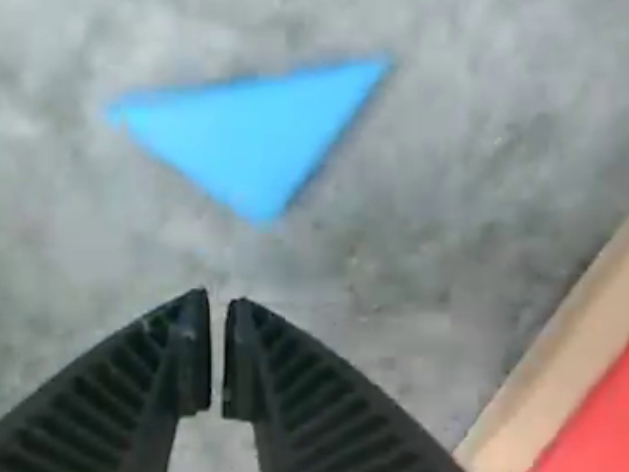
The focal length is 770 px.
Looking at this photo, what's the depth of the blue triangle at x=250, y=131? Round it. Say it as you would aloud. Fourteen centimetres
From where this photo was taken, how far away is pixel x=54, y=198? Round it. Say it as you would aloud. Fourteen centimetres
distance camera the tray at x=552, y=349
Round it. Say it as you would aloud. Fifteen centimetres
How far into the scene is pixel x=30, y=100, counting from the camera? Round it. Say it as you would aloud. Fourteen centimetres
